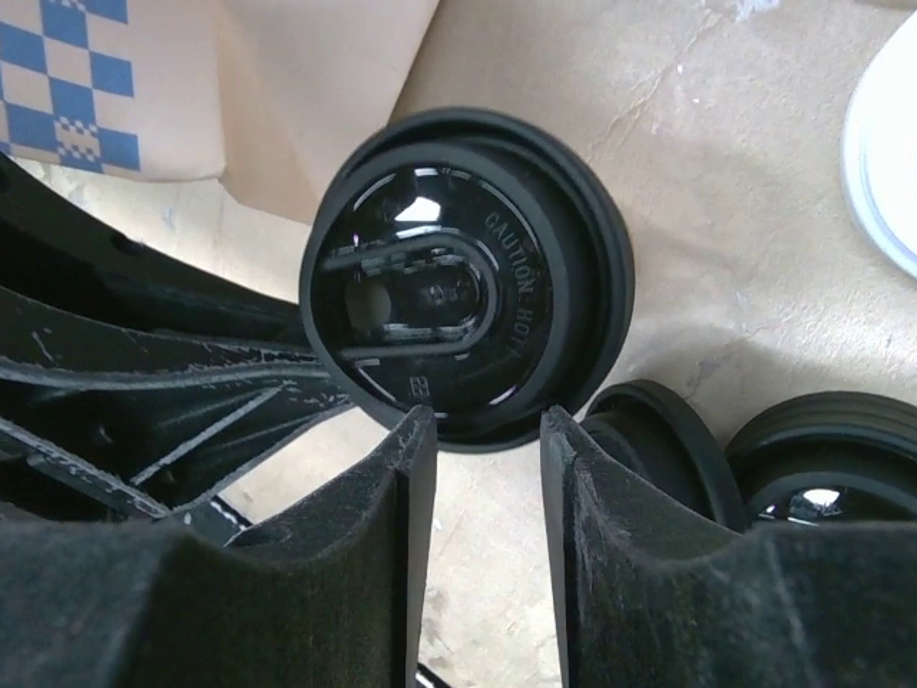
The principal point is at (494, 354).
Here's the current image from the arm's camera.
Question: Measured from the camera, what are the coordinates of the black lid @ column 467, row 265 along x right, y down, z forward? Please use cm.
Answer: [-0.6, -2.1, 14.6]

